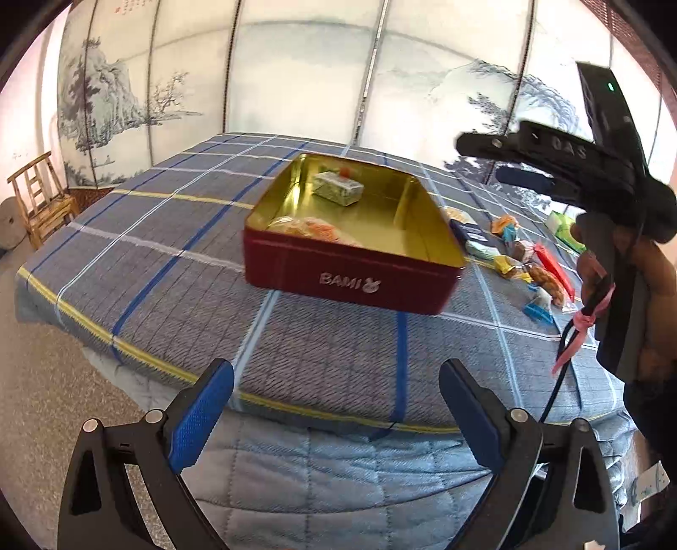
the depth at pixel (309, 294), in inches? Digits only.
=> 8.1
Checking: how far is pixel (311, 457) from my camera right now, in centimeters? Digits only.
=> 14.8
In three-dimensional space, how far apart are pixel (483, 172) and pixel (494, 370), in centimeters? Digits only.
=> 86.6
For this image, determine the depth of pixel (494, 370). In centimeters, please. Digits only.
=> 17.8
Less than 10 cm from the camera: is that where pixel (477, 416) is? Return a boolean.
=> True
